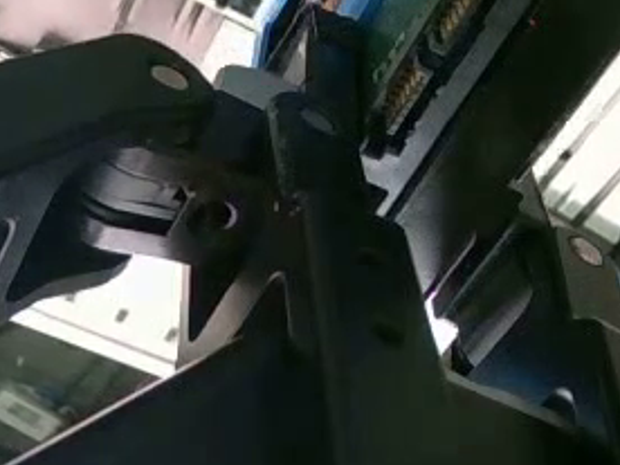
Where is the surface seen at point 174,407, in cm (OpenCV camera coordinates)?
(-1.1, 1.4, 7.5)

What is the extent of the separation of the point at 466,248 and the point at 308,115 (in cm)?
3.3

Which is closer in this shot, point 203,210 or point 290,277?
point 290,277

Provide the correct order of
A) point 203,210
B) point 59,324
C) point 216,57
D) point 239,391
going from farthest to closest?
point 59,324
point 216,57
point 203,210
point 239,391

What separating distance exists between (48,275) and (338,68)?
0.185 ft

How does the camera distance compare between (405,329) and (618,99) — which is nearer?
(405,329)

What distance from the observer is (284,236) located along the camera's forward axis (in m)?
0.096

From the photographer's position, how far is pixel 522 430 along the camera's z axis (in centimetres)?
8.8

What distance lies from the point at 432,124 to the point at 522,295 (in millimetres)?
27

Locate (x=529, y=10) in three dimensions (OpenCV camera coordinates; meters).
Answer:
(0.028, -0.029, 0.113)

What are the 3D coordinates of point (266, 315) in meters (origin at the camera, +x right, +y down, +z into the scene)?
(-0.004, 0.008, 0.092)

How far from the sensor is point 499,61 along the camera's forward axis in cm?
11.8

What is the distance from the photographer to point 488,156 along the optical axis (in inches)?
4.99

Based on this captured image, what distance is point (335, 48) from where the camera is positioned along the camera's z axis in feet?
0.461

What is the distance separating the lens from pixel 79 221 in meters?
0.105

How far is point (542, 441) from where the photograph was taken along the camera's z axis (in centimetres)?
8.8

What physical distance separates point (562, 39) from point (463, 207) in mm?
30

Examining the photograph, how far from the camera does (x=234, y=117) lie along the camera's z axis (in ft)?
0.391

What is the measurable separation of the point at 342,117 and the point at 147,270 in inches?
21.34

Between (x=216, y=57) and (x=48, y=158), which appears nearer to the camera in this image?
(x=48, y=158)

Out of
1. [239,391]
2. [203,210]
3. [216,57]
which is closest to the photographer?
[239,391]

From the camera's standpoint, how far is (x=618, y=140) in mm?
566
